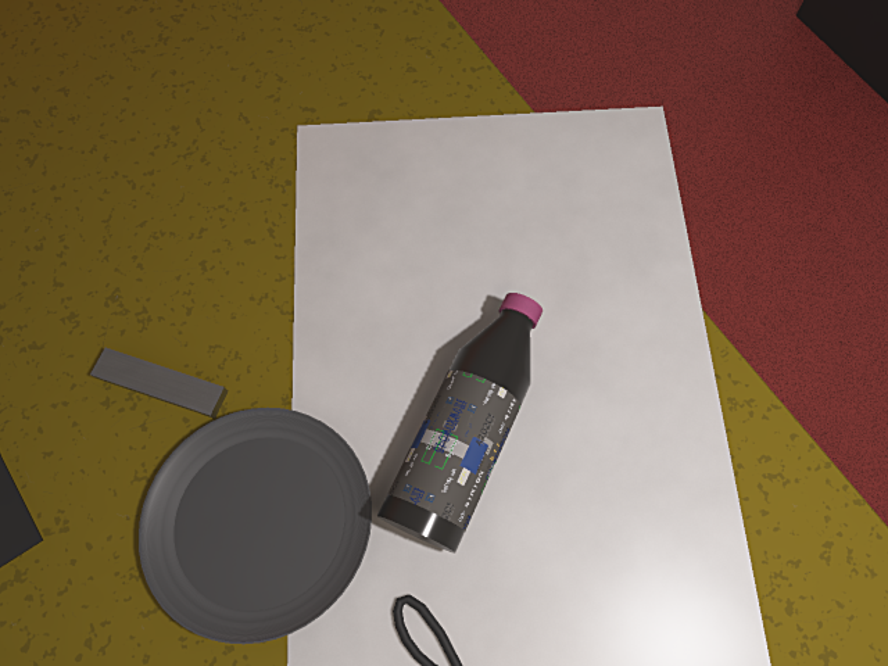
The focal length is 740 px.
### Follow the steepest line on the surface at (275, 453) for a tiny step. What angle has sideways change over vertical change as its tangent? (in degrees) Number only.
90

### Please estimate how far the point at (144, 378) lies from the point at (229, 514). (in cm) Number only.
12.0

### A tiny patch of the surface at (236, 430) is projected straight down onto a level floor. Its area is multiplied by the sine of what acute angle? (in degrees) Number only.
69

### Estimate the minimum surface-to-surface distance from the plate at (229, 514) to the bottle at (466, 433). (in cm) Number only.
1.0

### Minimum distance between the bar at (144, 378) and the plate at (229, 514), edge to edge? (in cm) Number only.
0.6

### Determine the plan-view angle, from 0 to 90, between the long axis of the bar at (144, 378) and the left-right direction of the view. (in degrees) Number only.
20

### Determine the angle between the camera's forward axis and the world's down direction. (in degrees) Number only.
21

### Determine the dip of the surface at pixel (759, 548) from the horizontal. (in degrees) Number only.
0

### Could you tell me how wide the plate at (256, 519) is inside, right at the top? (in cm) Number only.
15.5

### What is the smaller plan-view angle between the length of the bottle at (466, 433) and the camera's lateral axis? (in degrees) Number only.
65

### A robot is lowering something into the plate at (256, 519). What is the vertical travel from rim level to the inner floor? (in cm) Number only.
0.9

